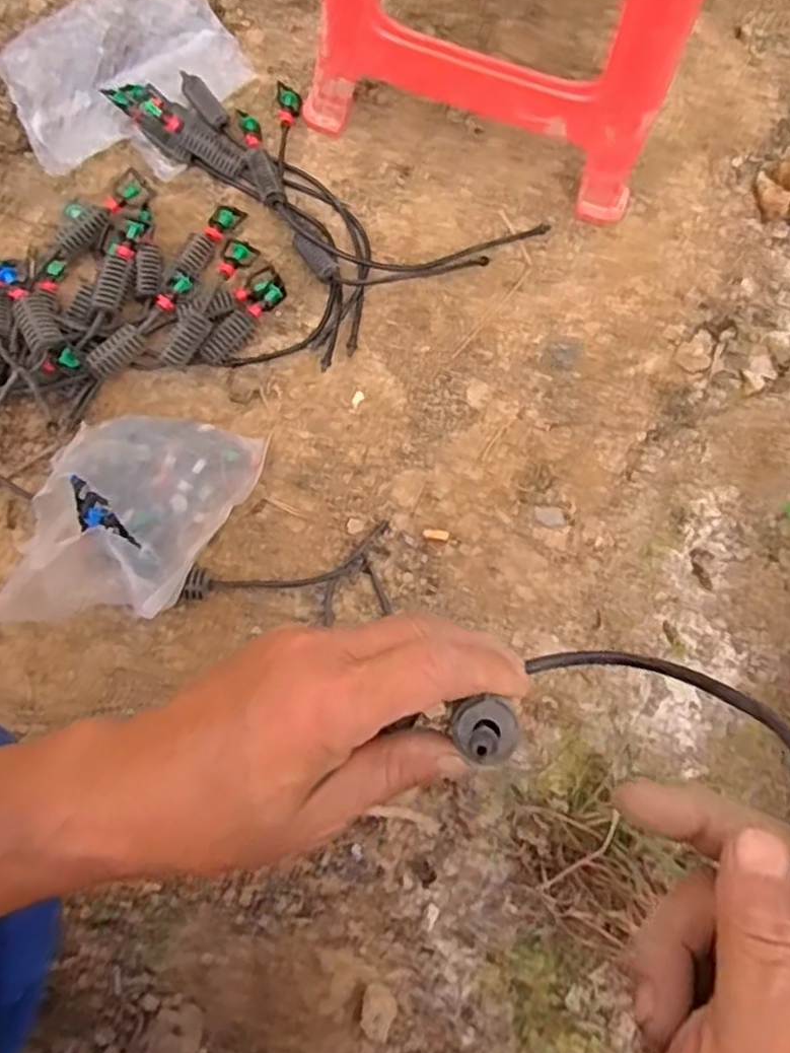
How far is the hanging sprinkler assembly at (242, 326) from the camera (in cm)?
72.0
